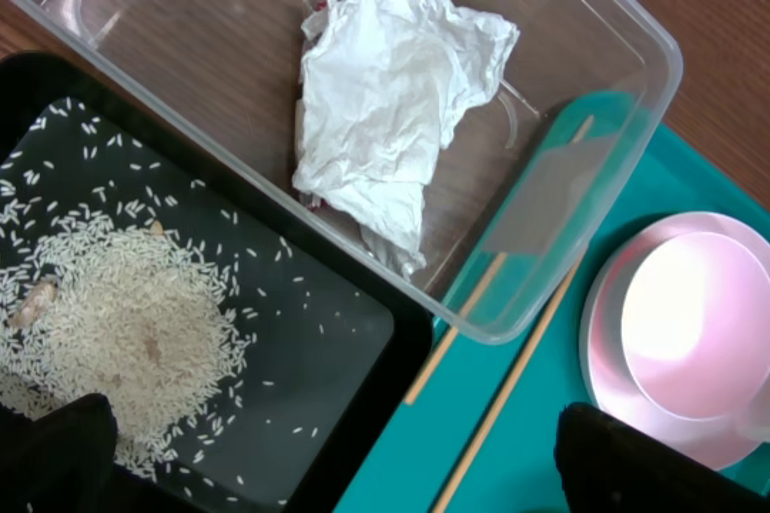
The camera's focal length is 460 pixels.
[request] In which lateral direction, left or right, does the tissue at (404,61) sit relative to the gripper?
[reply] right
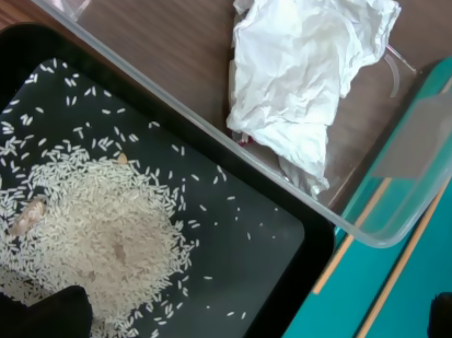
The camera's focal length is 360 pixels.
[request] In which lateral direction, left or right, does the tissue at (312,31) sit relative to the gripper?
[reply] right
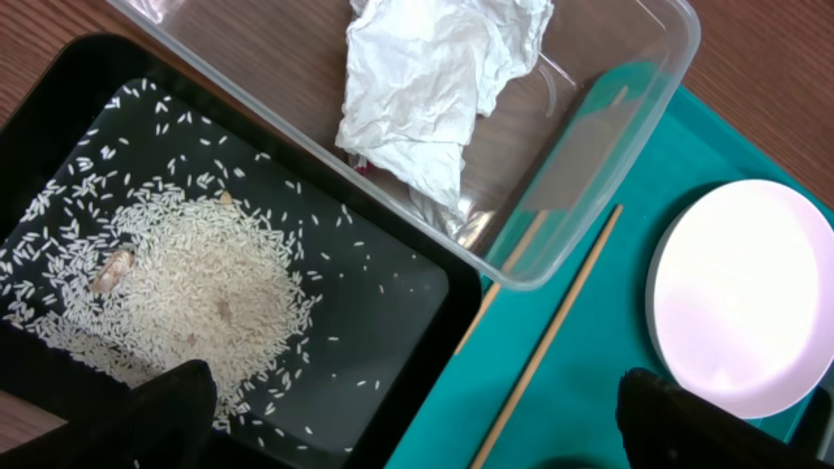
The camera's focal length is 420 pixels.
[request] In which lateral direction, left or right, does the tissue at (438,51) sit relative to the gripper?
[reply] right
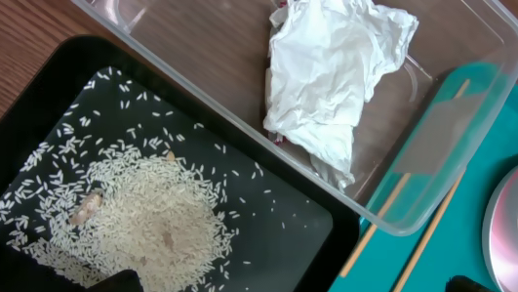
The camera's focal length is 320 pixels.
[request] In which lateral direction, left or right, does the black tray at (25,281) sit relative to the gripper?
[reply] left
